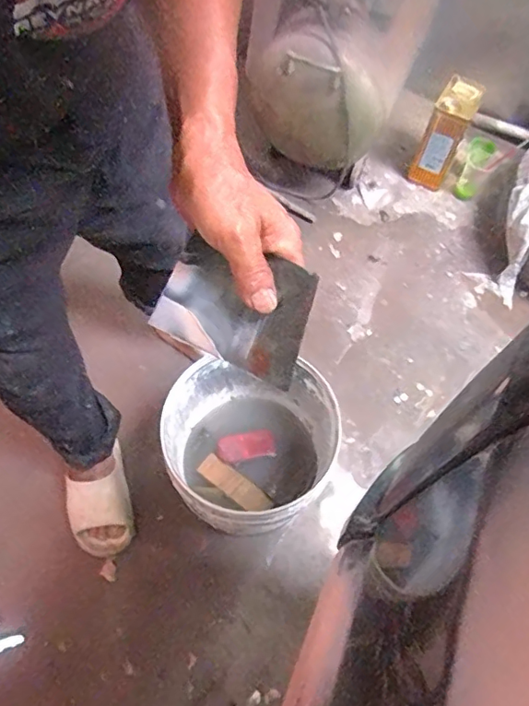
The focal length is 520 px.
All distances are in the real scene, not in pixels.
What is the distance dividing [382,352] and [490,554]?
45.12 inches

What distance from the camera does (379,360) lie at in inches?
50.54

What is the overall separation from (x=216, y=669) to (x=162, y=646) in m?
0.11

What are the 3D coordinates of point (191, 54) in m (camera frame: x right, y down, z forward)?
(-0.051, -0.207, 0.363)

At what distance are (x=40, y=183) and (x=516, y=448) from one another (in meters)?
0.54

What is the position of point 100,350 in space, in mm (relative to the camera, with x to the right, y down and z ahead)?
(-393, -6, 1259)

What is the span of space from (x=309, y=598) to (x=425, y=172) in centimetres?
117.7

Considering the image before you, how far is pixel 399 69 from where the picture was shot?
3.881 feet

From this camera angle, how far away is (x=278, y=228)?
14.22 inches

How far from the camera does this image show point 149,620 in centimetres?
101.6

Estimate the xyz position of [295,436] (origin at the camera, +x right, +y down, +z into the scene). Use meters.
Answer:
(0.062, 0.168, 1.055)

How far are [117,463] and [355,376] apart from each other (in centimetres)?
57.1

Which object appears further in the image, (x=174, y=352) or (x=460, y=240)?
(x=460, y=240)

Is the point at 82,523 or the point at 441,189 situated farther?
the point at 441,189

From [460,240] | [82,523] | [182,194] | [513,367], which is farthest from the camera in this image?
[460,240]

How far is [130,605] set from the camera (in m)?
1.03

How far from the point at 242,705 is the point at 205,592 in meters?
0.21

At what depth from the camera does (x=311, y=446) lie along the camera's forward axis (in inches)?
40.93

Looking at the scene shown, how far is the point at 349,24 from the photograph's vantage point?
1092 millimetres

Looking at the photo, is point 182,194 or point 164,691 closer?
point 182,194

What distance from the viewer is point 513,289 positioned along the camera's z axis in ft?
4.48

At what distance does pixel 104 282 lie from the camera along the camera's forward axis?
127.9cm

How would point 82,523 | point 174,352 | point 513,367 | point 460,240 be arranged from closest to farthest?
1. point 513,367
2. point 82,523
3. point 174,352
4. point 460,240
